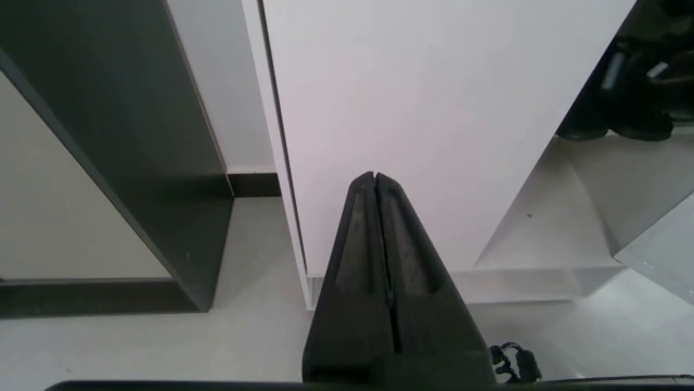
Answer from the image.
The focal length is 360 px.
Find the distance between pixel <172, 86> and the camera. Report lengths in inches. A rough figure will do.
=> 15 in
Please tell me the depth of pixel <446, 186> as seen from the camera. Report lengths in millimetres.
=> 292 mm
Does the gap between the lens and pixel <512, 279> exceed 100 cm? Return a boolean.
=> False
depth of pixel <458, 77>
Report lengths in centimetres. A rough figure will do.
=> 21 cm
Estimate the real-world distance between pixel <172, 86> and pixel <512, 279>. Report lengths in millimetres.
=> 497 mm
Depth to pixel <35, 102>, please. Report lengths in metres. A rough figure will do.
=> 0.22 m
